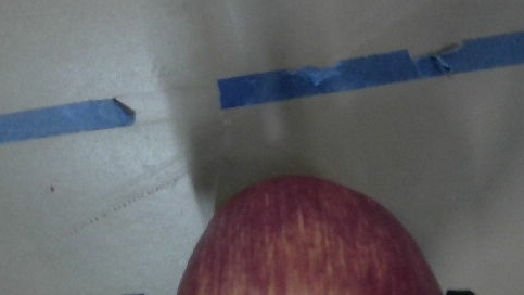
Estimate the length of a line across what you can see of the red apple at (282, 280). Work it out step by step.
Physical size ≈ 7.3 cm
Edges: (182, 280), (435, 280)
Size in pixels = 435 − 182 = 253 px
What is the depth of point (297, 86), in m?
0.157
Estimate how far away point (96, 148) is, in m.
0.169
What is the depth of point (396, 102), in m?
0.157
